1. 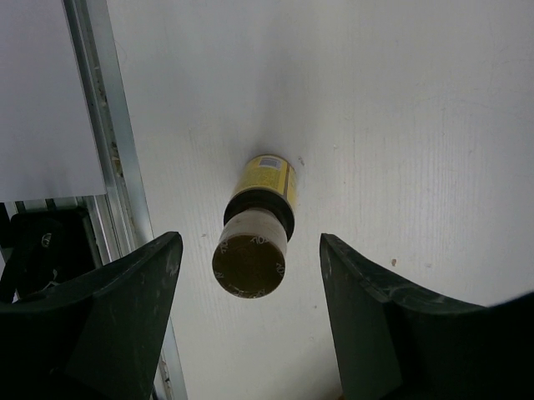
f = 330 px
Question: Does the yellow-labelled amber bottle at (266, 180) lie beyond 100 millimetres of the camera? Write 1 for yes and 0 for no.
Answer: 1

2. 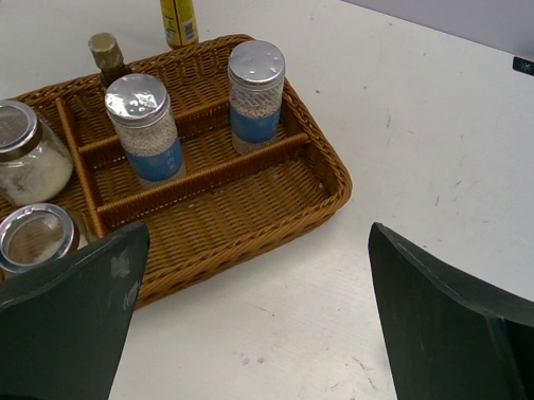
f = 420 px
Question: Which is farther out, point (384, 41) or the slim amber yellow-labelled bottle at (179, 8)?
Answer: Point (384, 41).

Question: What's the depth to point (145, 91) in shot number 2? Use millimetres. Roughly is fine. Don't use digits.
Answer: Three hundred eighty-eight millimetres.

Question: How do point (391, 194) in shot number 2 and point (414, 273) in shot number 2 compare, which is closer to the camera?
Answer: Point (414, 273) in shot number 2.

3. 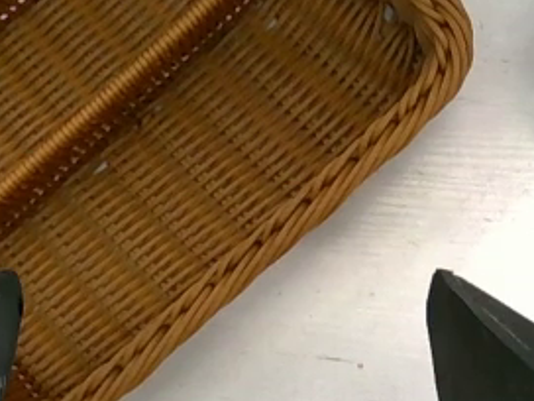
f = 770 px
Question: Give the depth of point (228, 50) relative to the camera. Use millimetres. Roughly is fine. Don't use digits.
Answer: Three hundred eighty-six millimetres.

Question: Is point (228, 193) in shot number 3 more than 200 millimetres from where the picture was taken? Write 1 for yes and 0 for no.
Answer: 1

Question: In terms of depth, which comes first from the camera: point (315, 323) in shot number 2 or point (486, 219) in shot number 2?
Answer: Point (315, 323) in shot number 2.

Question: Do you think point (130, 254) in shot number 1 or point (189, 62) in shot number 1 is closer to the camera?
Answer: Point (130, 254) in shot number 1.

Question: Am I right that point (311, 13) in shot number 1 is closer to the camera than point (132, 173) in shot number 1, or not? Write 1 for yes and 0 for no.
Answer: 1

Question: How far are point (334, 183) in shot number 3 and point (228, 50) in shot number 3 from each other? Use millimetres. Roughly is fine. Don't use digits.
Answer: One hundred six millimetres.

